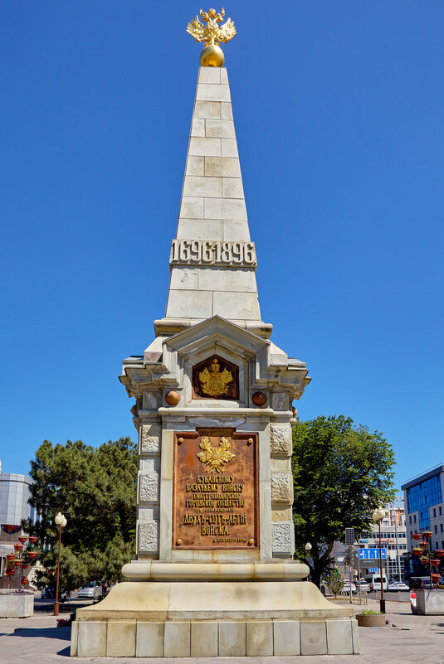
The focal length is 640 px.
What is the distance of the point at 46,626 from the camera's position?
20.1 meters

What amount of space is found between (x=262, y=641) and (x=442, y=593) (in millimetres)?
21498

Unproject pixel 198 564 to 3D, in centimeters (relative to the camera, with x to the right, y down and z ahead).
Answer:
(-38, 383, 1055)

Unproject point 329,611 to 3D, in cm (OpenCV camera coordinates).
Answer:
(173, 448, 1029)

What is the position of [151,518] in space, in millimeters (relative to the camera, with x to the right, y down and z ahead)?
(-1194, 3160, 10875)

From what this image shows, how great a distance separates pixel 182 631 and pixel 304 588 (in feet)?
7.10

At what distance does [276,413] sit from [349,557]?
23235 mm

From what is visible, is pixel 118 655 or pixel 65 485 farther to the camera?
pixel 65 485

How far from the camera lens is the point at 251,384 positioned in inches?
459

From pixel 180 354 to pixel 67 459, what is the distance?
90.4 ft

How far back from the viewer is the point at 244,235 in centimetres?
1348

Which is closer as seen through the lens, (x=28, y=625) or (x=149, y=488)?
(x=149, y=488)

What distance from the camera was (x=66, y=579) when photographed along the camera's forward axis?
33406mm

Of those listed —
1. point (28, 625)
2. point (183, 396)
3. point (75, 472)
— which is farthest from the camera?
point (75, 472)

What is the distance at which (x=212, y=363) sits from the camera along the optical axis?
11.8m

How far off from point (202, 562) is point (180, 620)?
1.02m

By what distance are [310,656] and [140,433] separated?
14.8ft

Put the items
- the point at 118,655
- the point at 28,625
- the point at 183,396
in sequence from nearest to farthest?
the point at 118,655 → the point at 183,396 → the point at 28,625

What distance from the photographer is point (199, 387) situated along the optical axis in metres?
11.6

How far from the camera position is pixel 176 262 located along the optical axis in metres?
13.0

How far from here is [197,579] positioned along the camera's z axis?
10492 mm

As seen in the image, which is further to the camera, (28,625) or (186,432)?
(28,625)

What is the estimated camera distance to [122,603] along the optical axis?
33.3 ft
